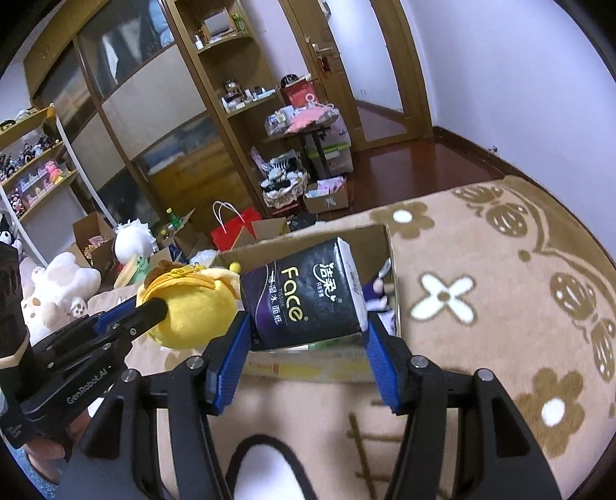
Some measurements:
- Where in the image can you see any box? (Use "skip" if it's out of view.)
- (379,234)
